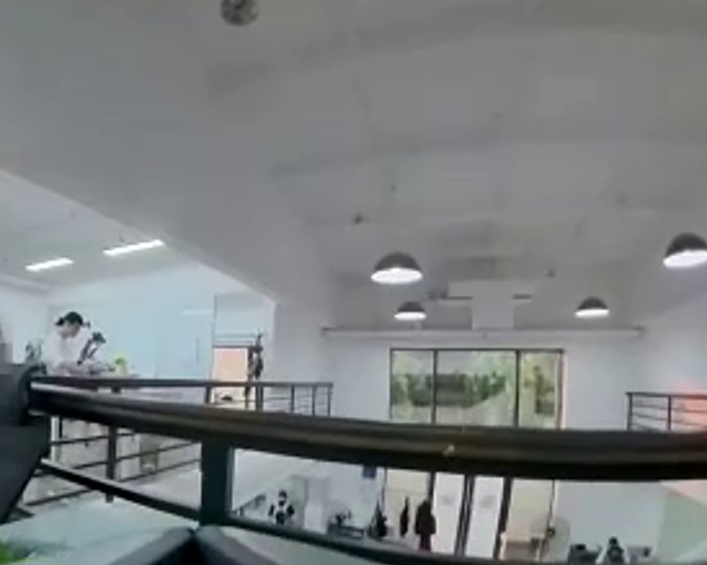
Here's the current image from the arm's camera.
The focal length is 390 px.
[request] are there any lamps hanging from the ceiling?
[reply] yes, several dome-shaped lamps are hanging from the ceiling.
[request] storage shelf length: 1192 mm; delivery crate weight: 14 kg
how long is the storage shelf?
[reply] the storage shelf is 1192 mm long.
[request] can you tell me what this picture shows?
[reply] it's a view past a dark metal railing on an upper level of a bright indoor space, with hanging lamps, tall windows and a person over on the left.
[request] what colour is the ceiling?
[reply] white or pale grey
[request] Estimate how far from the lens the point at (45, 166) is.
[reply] 1.77 m
